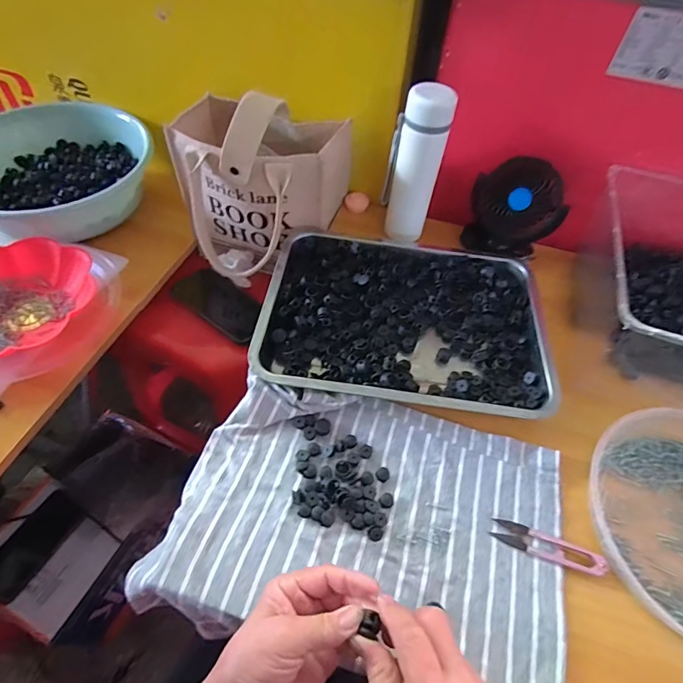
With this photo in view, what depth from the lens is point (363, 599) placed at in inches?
12.41

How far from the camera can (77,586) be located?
64.8cm

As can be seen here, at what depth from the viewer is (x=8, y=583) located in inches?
32.63

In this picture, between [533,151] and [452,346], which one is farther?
[533,151]

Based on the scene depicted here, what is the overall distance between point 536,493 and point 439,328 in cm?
22.0

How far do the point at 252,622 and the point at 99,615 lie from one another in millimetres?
579

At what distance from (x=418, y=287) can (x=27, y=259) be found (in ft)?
1.797

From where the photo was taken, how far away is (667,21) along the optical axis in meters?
0.439

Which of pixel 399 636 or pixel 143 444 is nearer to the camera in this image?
pixel 399 636

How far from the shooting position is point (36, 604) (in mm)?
635

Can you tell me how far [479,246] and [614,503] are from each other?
0.390m

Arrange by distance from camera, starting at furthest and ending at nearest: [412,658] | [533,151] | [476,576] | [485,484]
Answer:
[533,151]
[485,484]
[476,576]
[412,658]

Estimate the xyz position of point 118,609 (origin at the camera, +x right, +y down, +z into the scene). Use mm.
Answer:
(-394, 473, 741)

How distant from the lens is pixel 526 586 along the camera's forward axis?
38.0 cm

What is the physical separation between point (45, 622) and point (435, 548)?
2.007ft

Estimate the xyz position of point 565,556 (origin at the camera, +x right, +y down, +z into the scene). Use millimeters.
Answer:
(209, 201, 391)

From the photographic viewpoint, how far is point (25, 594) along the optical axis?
0.643 m

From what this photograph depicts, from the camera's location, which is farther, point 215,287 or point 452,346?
point 215,287

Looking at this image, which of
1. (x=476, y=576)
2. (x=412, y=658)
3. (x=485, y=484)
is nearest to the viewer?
(x=412, y=658)

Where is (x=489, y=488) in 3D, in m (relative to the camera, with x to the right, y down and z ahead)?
(0.152, 0.151, 0.431)

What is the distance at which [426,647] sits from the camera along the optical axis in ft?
0.861

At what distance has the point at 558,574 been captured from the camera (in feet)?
1.260

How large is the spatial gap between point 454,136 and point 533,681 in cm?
63.4
